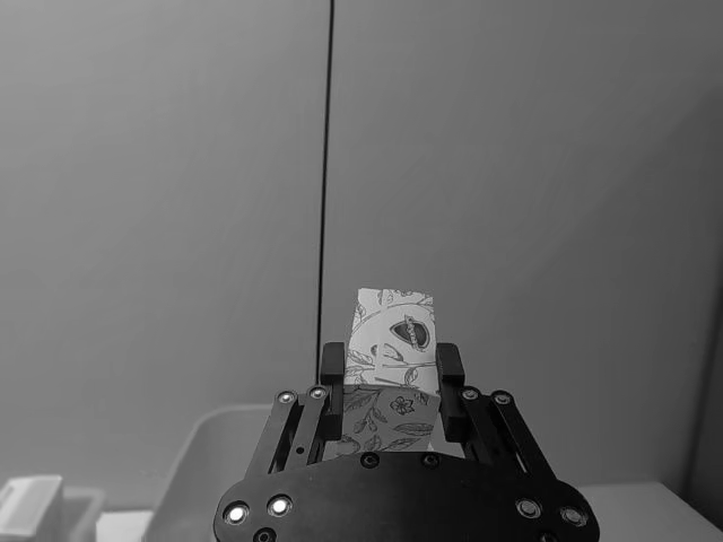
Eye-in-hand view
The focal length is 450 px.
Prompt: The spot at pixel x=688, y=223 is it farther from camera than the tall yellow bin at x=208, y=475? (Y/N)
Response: Y

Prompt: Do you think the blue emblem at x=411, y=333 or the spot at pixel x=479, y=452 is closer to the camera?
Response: spot at pixel x=479, y=452

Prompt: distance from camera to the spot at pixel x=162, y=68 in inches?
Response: 14.8

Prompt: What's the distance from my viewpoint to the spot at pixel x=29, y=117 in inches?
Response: 14.5

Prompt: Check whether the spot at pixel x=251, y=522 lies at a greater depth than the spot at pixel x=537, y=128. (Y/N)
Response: N

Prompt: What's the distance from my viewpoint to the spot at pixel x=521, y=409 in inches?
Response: 19.1

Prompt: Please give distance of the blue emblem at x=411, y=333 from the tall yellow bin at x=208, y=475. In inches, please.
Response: 12.6

